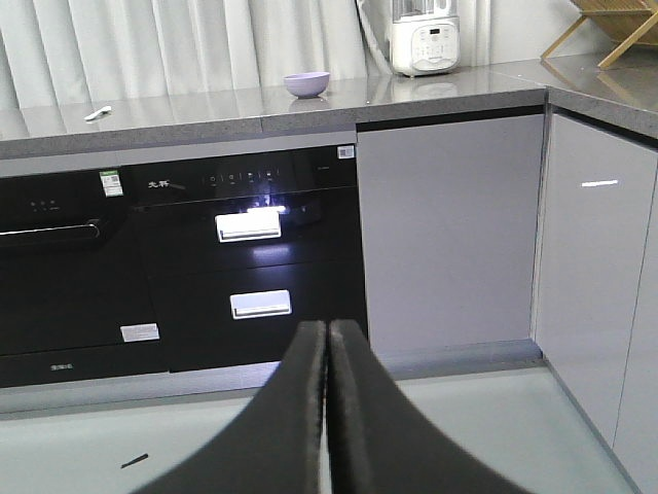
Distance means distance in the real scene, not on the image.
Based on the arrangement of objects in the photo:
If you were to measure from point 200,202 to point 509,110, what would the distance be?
2.593 feet

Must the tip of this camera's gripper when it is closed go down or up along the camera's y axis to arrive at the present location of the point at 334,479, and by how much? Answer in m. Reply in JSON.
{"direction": "down", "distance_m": 0.018}

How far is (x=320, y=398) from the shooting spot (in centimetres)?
8.7

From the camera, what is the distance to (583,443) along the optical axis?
1282mm

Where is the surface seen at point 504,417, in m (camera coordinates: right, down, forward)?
(0.470, 0.501, 1.392)

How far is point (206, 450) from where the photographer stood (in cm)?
6.7

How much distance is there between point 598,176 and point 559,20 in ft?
3.025

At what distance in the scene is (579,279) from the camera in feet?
3.961

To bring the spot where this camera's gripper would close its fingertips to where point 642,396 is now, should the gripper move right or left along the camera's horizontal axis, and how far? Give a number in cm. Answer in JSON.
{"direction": "right", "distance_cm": 60.8}

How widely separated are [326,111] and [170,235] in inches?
20.38

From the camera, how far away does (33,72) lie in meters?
1.773

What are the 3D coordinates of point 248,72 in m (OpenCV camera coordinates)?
(-0.281, -0.550, 1.785)

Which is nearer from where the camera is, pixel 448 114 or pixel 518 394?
pixel 448 114

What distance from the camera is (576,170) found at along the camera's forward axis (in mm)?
1162

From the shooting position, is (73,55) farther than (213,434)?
Yes

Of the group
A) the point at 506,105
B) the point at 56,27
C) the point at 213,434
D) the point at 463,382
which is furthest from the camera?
the point at 56,27

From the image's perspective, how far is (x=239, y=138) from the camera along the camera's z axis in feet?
4.069

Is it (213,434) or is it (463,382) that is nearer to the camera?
(213,434)

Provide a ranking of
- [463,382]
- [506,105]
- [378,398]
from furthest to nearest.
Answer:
1. [463,382]
2. [506,105]
3. [378,398]

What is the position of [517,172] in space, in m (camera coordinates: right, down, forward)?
(0.470, -0.147, 1.290)

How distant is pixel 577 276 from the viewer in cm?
121.1

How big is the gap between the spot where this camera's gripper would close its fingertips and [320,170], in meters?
1.183

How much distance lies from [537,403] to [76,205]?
133.1 cm

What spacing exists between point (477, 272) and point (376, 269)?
0.282 meters

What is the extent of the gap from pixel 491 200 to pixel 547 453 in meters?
0.636

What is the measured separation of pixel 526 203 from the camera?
1332 millimetres

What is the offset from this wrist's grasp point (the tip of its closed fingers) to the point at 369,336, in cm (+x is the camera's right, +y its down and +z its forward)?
(11.7, 27.5, 137.0)
